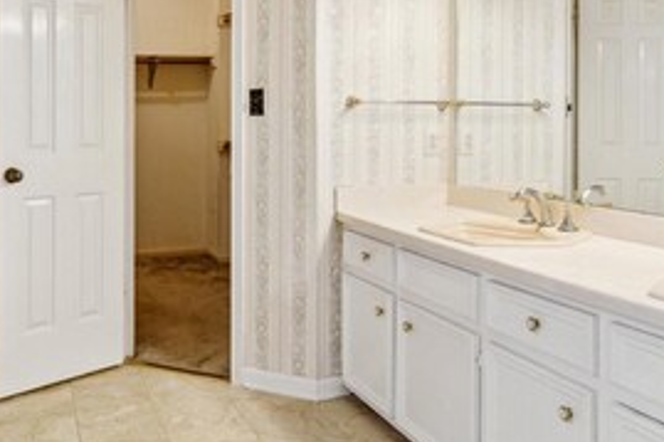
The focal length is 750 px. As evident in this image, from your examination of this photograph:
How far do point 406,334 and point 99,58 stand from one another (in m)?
1.81

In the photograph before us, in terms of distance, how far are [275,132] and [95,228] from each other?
0.94 m

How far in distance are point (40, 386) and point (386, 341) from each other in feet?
4.92

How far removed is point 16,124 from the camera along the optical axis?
2976 millimetres

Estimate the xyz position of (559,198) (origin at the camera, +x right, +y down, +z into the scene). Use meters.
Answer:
(0.77, -0.08, 2.61)

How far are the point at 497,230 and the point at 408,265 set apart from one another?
0.32m

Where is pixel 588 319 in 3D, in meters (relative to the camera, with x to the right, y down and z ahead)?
(0.58, 0.22, 1.79)

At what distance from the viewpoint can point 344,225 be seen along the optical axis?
10.0 feet

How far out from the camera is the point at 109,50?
10.8 feet

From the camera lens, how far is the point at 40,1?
301 centimetres

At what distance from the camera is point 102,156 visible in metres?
3.32

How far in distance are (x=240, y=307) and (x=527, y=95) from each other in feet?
4.85

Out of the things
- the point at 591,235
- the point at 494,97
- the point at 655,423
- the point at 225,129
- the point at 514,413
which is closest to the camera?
the point at 655,423

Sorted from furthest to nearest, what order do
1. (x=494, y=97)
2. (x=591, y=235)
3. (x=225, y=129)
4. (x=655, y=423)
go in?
(x=225, y=129) > (x=494, y=97) > (x=591, y=235) > (x=655, y=423)

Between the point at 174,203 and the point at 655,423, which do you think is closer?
the point at 655,423

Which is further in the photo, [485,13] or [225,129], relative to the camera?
[225,129]

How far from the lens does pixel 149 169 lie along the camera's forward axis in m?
6.09

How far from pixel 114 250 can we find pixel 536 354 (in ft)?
6.94

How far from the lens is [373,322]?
2.85 meters

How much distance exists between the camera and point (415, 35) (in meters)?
3.15

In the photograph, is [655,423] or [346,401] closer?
[655,423]

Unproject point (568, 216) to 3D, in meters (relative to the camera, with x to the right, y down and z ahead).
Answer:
(0.76, -0.03, 2.49)

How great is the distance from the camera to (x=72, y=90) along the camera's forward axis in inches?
125
